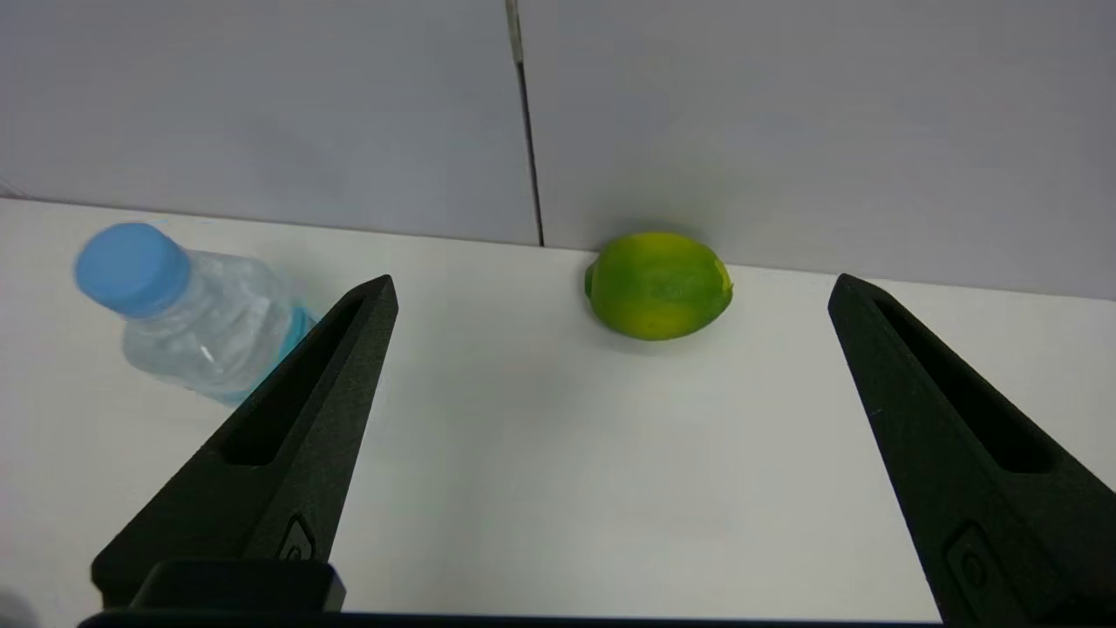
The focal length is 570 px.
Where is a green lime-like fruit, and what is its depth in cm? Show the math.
Pixel: (656, 277)
Endpoints: (585, 286), (731, 286)
Span in pixels = 731 - 585 = 146 px
True span ≈ 8.6 cm
Distance = focal length * true span / span in pixels = 570 * 8.6 / 146 = 33.6 cm
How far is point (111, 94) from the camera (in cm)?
30.0
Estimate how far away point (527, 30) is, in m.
0.23
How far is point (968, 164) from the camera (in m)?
0.28
